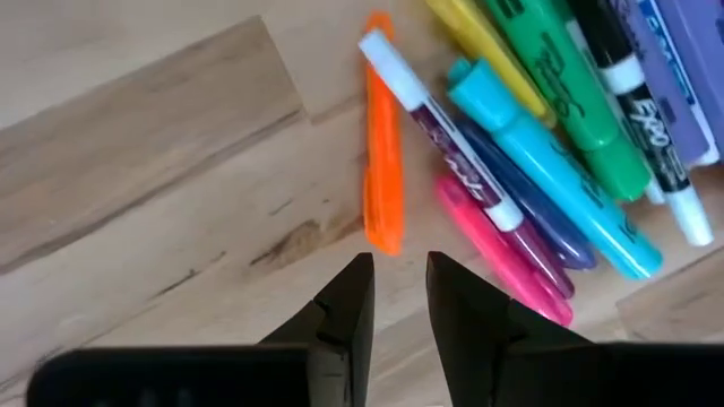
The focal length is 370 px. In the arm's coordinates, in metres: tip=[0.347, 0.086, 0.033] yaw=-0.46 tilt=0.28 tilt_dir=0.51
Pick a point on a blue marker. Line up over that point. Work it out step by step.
Blue marker: pixel (479, 94)
Spot straight below the gripper: (380, 240)
Offset right in the image ≈ 0.034 m
Offset up in the image ≈ 0.055 m
Image right, in the arm's axes = (cos(yaw), sin(yaw)) = (cos(-0.46), sin(-0.46)) = (0.896, -0.444)
Image up, in the arm's axes = (-sin(yaw), cos(yaw)) = (0.444, 0.896)
Move = offset right × image right + offset up × image up = 0.034 × (0.896, -0.444) + 0.055 × (0.444, 0.896) = (0.055, 0.034) m
Target = tip + move = (0.347, 0.086) + (0.055, 0.034) = (0.402, 0.120) m
Length of the move = √(0.055² + 0.034²) = 0.065 m
Already lined up (within 0.02 m)? 0.065 ≥ 0.02, so no
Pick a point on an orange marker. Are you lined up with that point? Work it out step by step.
Orange marker: pixel (382, 174)
Spot straight below the gripper: (380, 240)
Offset right in the image ≈ 0.001 m
Offset up in the image ≈ 0.025 m
Image right, in the arm's axes = (cos(yaw), sin(yaw)) = (cos(-0.46), sin(-0.46)) = (0.896, -0.444)
Image up, in the arm's axes = (-sin(yaw), cos(yaw)) = (0.444, 0.896)
Move = offset right × image right + offset up × image up = 0.001 × (0.896, -0.444) + 0.025 × (0.444, 0.896) = (0.012, 0.022) m
Target = tip + move = (0.347, 0.086) + (0.012, 0.022) = (0.359, 0.108) m
Length of the move = √(0.012² + 0.022²) = 0.025 m
Lined up (within 0.02 m)? 0.025 ≥ 0.02, so no
